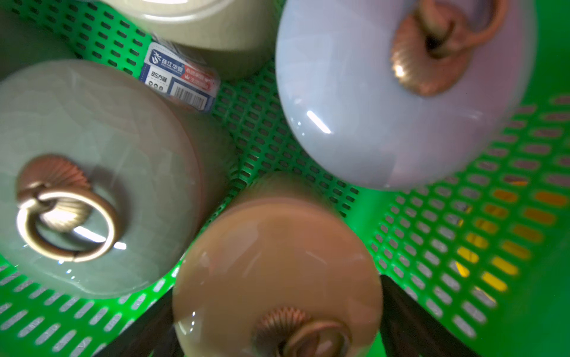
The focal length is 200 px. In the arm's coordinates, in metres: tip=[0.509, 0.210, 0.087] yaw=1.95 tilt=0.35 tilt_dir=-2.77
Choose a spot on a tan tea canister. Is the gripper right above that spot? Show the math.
Tan tea canister: at (277, 262)
Spot straight below the gripper: (282, 289)
Error right in the image ≈ -0.002 m
Error up in the image ≈ 0.027 m
Image right, in the arm's axes = (cos(yaw), sin(yaw)) = (cos(1.95), sin(1.95)) = (-0.370, 0.929)
Image up, in the arm's axes = (-sin(yaw), cos(yaw)) = (-0.929, -0.370)
Move = error right · image right + error up · image up = -0.002 · (-0.370, 0.929) + 0.027 · (-0.929, -0.370) = (-0.024, -0.012) m
Goal = tip + move = (0.509, 0.210) + (-0.024, -0.012) = (0.485, 0.198) m
Length of the move = √((-0.024)² + (-0.012)²) = 0.027 m
Lined up (within 0.02 m)? 0.027 ≥ 0.02, so no
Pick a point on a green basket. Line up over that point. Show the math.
Green basket: at (462, 232)
Spot straight below the gripper: (282, 289)
Error right in the image ≈ 0.087 m
Error up in the image ≈ 0.024 m
Image right, in the arm's axes = (cos(yaw), sin(yaw)) = (cos(1.95), sin(1.95)) = (-0.370, 0.929)
Image up, in the arm's axes = (-sin(yaw), cos(yaw)) = (-0.929, -0.370)
Move = error right · image right + error up · image up = 0.087 · (-0.370, 0.929) + 0.024 · (-0.929, -0.370) = (-0.054, 0.072) m
Goal = tip + move = (0.509, 0.210) + (-0.054, 0.072) = (0.455, 0.282) m
Length of the move = √((-0.054)² + 0.072²) = 0.090 m
Lined up before the move (within 0.02 m)? 0.090 ≥ 0.02, so no
